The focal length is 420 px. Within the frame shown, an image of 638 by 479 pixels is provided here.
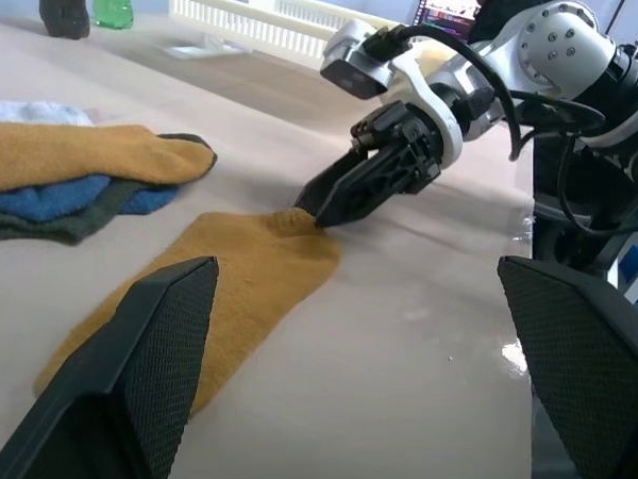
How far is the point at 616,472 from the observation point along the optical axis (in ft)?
0.208

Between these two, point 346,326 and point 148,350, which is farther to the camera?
point 346,326

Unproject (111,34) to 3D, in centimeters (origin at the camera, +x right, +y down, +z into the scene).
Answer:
(-32.5, -32.1, 64.6)

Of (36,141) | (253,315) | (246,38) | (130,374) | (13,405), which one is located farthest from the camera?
(246,38)

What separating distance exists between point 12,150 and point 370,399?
0.816 feet

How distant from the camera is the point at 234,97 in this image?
505mm

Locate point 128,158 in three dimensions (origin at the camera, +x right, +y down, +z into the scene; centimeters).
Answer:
(-12.9, -5.5, 28.1)

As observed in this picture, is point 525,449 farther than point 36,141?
No

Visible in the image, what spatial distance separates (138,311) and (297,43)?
446 millimetres

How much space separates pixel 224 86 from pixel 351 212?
13.57 inches

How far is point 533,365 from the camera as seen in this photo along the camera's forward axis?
87 mm

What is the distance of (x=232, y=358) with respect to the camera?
184mm

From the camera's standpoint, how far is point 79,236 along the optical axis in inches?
9.39

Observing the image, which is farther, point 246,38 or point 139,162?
point 246,38

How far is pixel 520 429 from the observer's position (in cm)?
18.2

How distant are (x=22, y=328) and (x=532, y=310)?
198 mm

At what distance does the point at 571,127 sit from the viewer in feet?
0.928

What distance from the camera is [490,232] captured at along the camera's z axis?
332 mm

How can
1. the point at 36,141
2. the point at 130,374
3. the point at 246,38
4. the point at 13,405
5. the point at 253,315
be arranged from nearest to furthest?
the point at 130,374
the point at 13,405
the point at 253,315
the point at 36,141
the point at 246,38

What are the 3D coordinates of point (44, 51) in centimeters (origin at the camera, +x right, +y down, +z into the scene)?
(-34.6, -23.7, 51.9)

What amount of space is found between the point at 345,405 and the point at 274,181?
0.205m

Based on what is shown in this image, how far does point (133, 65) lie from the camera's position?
537 mm

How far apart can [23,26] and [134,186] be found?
0.519 metres
